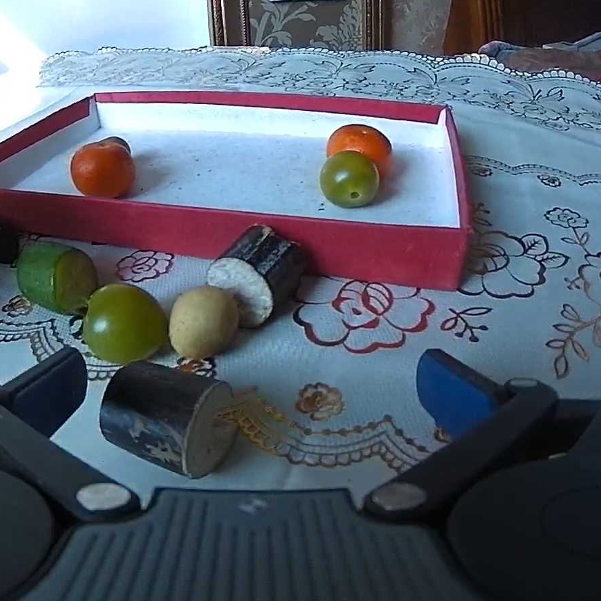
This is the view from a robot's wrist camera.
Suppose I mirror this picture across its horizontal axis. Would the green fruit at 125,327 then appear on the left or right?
Left
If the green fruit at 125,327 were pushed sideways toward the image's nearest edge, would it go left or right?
Left
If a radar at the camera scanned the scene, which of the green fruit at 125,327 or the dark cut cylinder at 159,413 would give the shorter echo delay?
The dark cut cylinder
